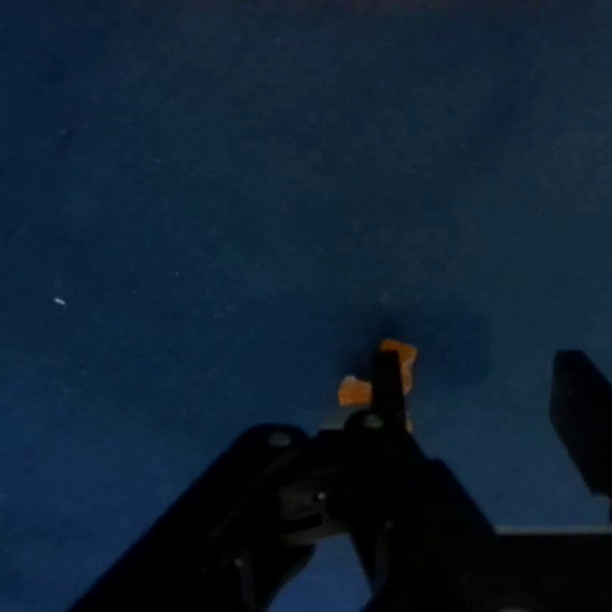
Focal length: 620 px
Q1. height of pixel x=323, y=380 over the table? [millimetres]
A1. approx. 0 mm

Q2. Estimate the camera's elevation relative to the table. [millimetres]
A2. approx. 180 mm

